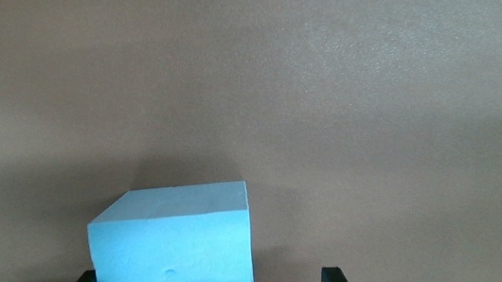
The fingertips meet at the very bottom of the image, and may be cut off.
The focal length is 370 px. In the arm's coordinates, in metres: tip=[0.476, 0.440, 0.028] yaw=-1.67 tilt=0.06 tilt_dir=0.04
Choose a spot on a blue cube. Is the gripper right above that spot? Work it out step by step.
Blue cube: at (174, 276)
Where the gripper would land: (213, 274)
Error right in the picture ≈ -0.012 m
Error up in the picture ≈ 0.012 m
Picture right, in the arm's axes = (cos(yaw), sin(yaw)) = (cos(-1.67), sin(-1.67)) = (-0.099, -0.995)
Picture up, in the arm's axes = (-sin(yaw), cos(yaw)) = (0.995, -0.099)
Move = error right × picture right + error up × picture up = -0.012 × (-0.099, -0.995) + 0.012 × (0.995, -0.099) = (0.013, 0.011) m
Target = tip + move = (0.476, 0.440) + (0.013, 0.011) = (0.489, 0.451) m
Length of the move = √(0.013² + 0.011²) = 0.017 m
Lined up (within 0.02 m)? 0.017 < 0.02, so yes
